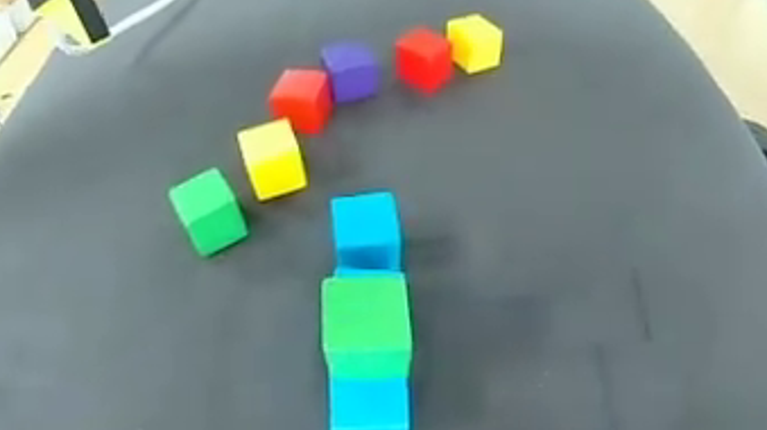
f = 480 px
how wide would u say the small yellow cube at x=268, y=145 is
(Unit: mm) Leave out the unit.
29
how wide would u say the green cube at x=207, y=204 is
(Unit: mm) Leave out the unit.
30
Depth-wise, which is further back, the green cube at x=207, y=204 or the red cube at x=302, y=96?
red cube
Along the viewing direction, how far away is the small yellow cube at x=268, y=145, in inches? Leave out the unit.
10.1
